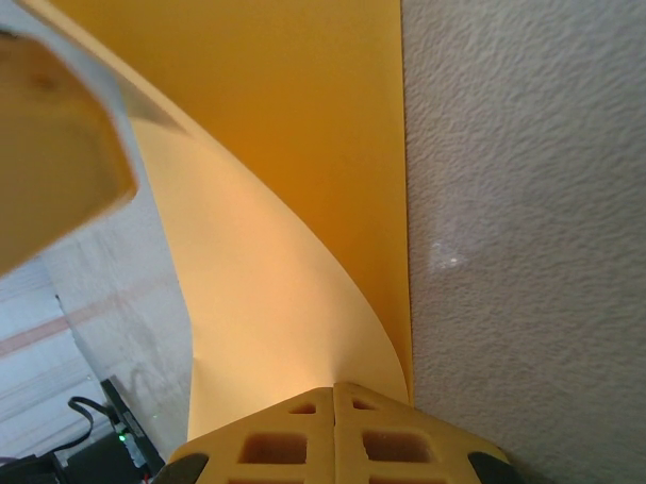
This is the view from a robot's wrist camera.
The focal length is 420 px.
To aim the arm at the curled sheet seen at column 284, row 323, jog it 0.013m to the left and 0.013m up.
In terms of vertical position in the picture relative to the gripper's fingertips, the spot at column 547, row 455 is further down.
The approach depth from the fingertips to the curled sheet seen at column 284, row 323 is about 0.012m.
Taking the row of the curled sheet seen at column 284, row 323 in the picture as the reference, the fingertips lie below it.
